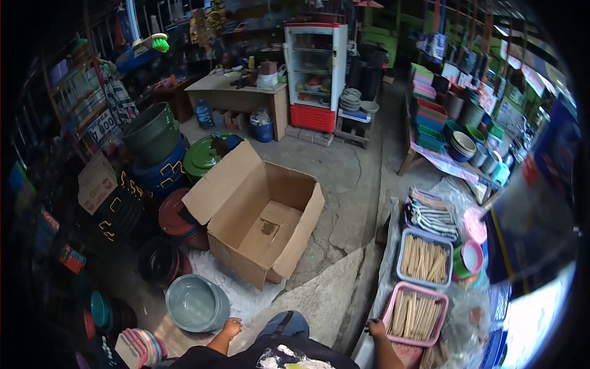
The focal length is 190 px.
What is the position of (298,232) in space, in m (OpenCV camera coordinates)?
(0.013, 0.254, 1.047)

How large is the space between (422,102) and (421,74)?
2.497ft

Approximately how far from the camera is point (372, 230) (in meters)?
1.628

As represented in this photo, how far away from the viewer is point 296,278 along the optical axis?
136.1 cm

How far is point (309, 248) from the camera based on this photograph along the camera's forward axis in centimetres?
147.9

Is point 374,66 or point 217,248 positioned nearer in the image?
point 217,248

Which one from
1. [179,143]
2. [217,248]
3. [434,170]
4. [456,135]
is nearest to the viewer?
[217,248]

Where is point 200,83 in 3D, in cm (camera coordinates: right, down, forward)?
(-128.9, -138.1, 202.4)

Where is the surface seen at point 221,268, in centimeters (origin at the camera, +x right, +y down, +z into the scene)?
(-59.9, 65.5, 132.9)

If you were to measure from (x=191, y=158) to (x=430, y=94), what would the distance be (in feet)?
9.134

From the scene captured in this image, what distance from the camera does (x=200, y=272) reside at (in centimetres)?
129.5

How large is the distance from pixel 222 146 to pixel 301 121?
1174 mm

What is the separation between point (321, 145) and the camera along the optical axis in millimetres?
2283

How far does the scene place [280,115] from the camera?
6.890 feet

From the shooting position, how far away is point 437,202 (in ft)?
3.250

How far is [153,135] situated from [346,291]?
175.7 centimetres

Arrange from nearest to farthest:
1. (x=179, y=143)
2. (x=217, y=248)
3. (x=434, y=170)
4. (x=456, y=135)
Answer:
(x=217, y=248), (x=179, y=143), (x=456, y=135), (x=434, y=170)

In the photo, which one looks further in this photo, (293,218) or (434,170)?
(434,170)

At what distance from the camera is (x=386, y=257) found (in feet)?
3.468

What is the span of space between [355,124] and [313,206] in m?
1.612

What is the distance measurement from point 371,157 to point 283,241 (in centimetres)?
144.8

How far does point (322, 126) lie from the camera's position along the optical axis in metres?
2.122

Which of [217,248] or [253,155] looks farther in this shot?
[253,155]
